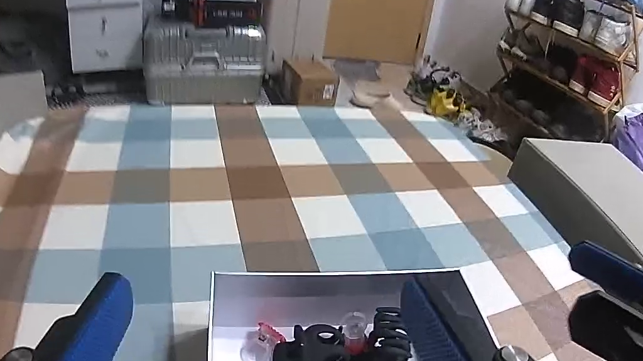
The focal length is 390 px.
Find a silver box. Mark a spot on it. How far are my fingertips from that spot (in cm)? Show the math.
Where the fingertips would meet: pixel (265, 278), depth ≈ 13.1 cm
Silver box: pixel (190, 64), depth ≈ 141.1 cm
Forward = object depth - fingertip depth = 141.1 - 13.1 = 128.0 cm
Right of the fingertips ≈ -28.8 cm
Down from the fingertips ≈ -46.5 cm
Straight-line distance = √(forward² + right² + down²) = √(128.0² + (-28.8)² + (-46.5)²) = 139.2 cm
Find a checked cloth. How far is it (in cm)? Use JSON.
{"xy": [162, 197], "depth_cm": 39.0}
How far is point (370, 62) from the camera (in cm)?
234.9
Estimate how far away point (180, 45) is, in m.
1.36
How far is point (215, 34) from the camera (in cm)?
136.8
